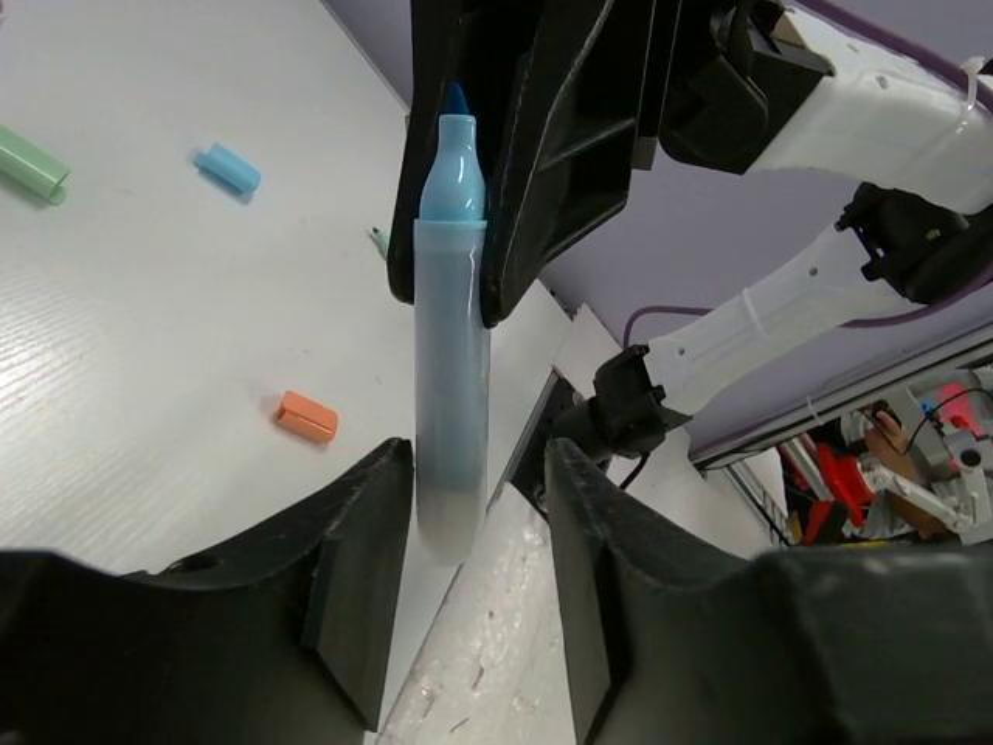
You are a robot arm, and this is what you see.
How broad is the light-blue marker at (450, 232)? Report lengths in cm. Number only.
1.5
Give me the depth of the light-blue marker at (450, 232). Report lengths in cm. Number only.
11.7
